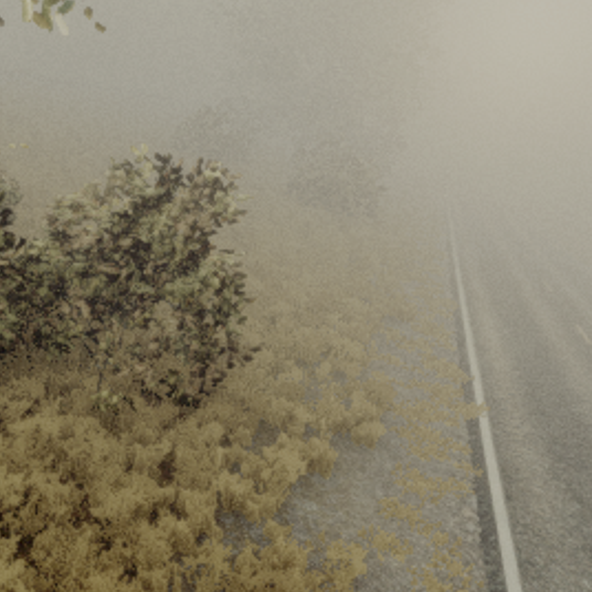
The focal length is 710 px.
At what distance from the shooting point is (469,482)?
1142 centimetres

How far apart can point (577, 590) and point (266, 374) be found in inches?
230

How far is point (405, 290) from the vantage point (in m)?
23.3

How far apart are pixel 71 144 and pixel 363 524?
85.6 ft

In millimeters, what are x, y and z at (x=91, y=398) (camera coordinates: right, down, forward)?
(-2845, 1426, 9426)

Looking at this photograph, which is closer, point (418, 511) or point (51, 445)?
point (51, 445)

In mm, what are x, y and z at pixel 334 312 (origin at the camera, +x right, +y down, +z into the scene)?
(821, 414, 17502)

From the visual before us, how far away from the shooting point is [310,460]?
10.0 m

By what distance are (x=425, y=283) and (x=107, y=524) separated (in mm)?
18722

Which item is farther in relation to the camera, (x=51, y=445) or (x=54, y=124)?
(x=54, y=124)

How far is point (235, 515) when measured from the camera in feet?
27.9

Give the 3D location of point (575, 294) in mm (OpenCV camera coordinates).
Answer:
(10867, -15, 30545)

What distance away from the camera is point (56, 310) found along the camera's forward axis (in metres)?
9.47

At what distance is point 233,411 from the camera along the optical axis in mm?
10271

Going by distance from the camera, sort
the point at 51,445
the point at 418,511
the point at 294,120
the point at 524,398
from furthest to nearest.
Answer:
the point at 294,120, the point at 524,398, the point at 418,511, the point at 51,445

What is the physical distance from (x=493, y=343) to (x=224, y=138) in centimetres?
2449

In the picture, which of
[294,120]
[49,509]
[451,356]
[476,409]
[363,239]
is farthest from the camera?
[294,120]

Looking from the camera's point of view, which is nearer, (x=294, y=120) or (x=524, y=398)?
(x=524, y=398)

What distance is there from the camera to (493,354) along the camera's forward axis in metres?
18.4

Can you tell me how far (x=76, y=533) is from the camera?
7134 mm

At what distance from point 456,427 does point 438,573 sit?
4.88 metres
